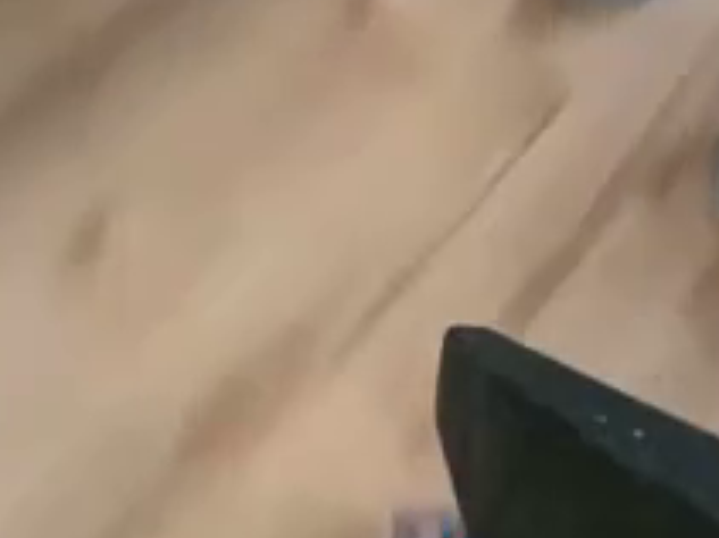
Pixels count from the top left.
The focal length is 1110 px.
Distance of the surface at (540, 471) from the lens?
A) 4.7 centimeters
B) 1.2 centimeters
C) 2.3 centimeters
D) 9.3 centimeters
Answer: D
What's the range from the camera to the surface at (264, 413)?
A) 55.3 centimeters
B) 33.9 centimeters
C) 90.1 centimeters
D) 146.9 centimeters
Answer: B
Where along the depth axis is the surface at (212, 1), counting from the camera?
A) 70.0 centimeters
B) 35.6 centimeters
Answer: B
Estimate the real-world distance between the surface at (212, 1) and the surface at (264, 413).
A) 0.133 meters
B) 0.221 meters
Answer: A
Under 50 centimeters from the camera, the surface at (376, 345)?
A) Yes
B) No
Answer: A
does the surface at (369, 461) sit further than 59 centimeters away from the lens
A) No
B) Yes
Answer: A
